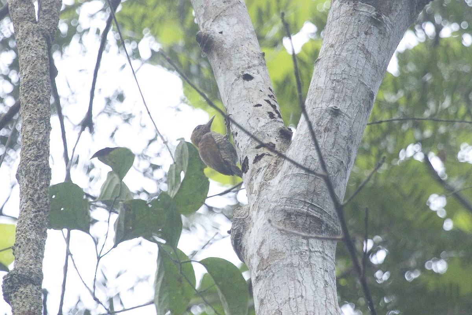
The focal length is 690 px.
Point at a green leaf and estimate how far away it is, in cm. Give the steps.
Pixel: (190, 182)
Endpoints: (186, 142), (188, 214)
Size in the image = √((188 − 186)² + (214 − 142)²) = 72 px
Actual size ≈ 18.7 cm
Depth = focal length × actual size ÷ size in the image = 690 × 18.7 ÷ 72 = 179.2 cm
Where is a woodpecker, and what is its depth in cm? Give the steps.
Pixel: (215, 149)
Endpoints: (196, 126), (240, 177)
Size in the image = √((240 − 196)² + (177 − 126)²) = 67 px
Actual size ≈ 24.9 cm
Depth = focal length × actual size ÷ size in the image = 690 × 24.9 ÷ 67 = 256.4 cm
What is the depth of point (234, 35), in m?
1.676
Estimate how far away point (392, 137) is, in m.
2.406
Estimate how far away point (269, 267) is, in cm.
130.7
